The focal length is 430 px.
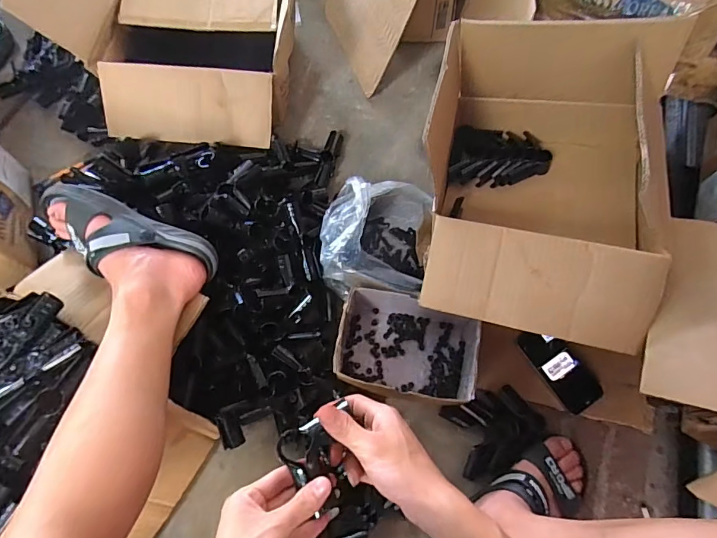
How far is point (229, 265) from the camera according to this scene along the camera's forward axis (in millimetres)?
706

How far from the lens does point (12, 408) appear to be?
1.771 ft

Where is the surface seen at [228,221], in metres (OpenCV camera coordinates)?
(-0.213, -0.078, 0.706)

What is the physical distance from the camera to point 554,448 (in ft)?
2.10

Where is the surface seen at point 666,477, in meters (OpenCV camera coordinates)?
(0.475, 0.320, 0.662)

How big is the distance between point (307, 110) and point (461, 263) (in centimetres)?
53.2

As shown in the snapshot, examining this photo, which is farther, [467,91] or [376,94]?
[376,94]

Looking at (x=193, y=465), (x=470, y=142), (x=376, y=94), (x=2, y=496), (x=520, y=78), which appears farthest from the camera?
(x=376, y=94)

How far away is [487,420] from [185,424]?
454 millimetres

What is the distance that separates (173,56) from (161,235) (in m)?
0.61

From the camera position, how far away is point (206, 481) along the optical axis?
0.66 metres

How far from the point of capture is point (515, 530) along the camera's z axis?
0.52 meters

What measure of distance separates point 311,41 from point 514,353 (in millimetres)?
838

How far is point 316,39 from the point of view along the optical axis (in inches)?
40.63

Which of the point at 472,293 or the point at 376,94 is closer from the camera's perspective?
the point at 472,293

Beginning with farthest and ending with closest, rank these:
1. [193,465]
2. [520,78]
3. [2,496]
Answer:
[520,78]
[193,465]
[2,496]

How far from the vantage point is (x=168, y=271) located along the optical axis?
0.60 m

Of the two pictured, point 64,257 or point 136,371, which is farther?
point 64,257

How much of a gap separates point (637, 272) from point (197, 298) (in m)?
0.60

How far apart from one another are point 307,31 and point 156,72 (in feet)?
1.35

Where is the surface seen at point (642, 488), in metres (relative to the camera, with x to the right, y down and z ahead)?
(0.435, 0.336, 0.658)

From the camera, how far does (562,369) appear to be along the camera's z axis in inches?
27.92

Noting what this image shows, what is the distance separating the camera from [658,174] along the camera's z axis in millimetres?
616
